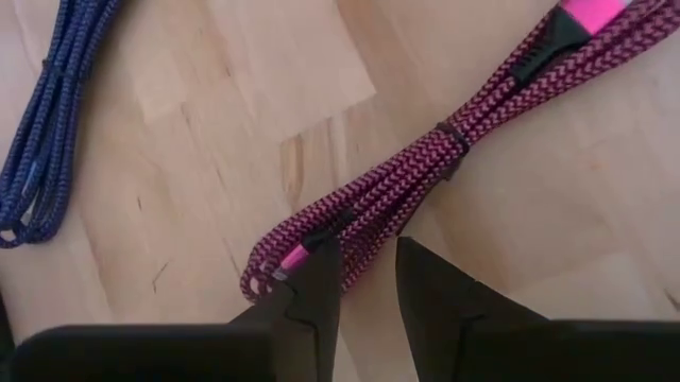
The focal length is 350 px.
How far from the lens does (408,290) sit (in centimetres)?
9.0

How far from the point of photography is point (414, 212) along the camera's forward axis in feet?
0.39

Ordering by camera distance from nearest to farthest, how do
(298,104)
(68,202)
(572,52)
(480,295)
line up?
(480,295) < (572,52) < (298,104) < (68,202)

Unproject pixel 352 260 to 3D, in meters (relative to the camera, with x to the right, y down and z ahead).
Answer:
(0.005, 0.022, 0.112)

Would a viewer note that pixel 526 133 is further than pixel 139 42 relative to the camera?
No

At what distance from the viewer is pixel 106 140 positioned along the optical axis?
5.87 inches

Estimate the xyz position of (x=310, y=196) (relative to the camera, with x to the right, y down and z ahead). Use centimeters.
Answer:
(-1.0, 0.1, 12.6)

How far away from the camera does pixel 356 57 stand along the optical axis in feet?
0.41

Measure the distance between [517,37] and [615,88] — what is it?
33 mm

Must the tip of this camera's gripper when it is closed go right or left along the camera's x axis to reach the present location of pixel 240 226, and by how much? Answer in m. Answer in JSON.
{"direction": "left", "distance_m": 0.048}

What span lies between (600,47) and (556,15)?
0.62 inches

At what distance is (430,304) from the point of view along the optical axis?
76mm

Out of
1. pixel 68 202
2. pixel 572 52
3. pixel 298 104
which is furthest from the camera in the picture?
pixel 68 202

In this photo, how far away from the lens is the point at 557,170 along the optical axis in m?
0.11

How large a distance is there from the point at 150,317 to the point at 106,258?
0.107 ft

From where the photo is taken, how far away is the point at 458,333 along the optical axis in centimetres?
6.4

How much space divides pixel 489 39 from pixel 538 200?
55 millimetres

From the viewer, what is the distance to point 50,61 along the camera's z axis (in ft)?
0.46

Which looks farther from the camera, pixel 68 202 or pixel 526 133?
pixel 68 202

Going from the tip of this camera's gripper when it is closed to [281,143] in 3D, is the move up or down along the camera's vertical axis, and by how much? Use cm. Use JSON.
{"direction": "up", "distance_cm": 3.7}

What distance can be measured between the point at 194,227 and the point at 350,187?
6.7 cm

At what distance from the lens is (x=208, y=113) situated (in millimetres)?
138

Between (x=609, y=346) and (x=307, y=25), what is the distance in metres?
0.13

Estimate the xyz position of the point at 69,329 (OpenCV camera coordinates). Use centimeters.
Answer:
(-2.7, 1.4, 3.4)

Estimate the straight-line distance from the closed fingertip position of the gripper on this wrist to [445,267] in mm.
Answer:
31

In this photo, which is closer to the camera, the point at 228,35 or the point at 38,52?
the point at 228,35

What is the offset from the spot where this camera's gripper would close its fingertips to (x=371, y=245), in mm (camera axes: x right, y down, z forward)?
(0, -1, 3)
